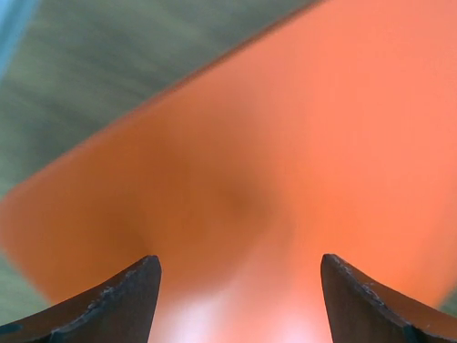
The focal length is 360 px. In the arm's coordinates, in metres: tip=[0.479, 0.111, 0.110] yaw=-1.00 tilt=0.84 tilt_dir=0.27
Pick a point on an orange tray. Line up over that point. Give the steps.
Orange tray: pixel (360, 134)
Where the gripper would land: (223, 253)
Error right in the image ≈ 0.078 m
Error up in the image ≈ 0.060 m
Image right, in the arm's axes = (cos(yaw), sin(yaw)) = (cos(-1.00), sin(-1.00)) = (0.540, -0.841)
Image up, in the arm's axes = (-sin(yaw), cos(yaw)) = (0.841, 0.540)
Move = error right × image right + error up × image up = 0.078 × (0.540, -0.841) + 0.060 × (0.841, 0.540) = (0.093, -0.033) m
Goal = tip + move = (0.479, 0.111) + (0.093, -0.033) = (0.572, 0.078) m
Length of the move = √(0.093² + (-0.033)²) = 0.099 m
Already lined up (within 0.02 m)? 0.099 ≥ 0.02, so no
